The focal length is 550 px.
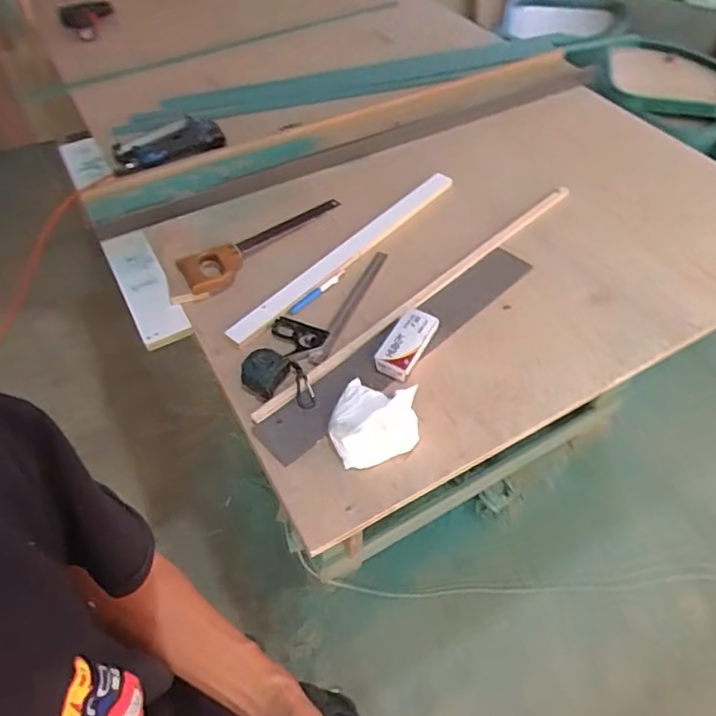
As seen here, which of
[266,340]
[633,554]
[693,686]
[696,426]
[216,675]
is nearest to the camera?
[216,675]

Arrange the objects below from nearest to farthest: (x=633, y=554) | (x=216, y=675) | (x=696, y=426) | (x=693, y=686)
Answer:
(x=216, y=675), (x=693, y=686), (x=633, y=554), (x=696, y=426)

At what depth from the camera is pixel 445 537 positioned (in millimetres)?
1526

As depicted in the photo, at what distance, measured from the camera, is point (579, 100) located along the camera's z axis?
134.9cm

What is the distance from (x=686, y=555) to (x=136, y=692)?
1.605 metres

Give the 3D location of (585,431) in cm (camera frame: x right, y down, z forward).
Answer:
(67.5, 22.0, 164.3)

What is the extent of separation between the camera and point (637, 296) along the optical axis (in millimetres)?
998

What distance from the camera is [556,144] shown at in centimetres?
125.9

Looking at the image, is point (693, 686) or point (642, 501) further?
point (642, 501)

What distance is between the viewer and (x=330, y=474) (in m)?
0.801

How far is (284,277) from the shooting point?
107.0cm

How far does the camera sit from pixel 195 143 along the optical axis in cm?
127.9

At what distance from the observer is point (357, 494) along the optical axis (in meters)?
0.778

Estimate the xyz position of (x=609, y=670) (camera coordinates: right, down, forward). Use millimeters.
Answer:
(608, 756, 1337)

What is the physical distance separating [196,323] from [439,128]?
0.778 metres

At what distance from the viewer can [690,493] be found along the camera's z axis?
1587 millimetres

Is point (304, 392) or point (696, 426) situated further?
point (696, 426)

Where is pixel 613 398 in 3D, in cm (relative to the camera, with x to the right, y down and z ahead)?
(76.3, 12.0, 164.9)

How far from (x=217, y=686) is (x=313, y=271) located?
71.3cm

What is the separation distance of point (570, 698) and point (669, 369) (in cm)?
97.6

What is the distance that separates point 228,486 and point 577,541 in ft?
3.253

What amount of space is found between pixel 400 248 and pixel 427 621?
94.6 centimetres

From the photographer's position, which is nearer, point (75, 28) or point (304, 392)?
point (304, 392)
